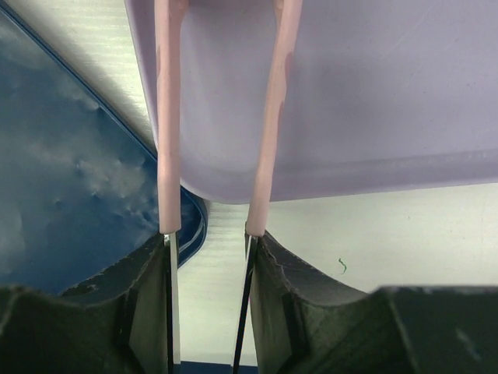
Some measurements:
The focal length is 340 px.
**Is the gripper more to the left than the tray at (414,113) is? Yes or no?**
yes

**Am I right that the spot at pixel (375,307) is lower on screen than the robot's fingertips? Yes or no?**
yes

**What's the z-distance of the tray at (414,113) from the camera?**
14.5 centimeters

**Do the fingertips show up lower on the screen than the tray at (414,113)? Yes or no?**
yes

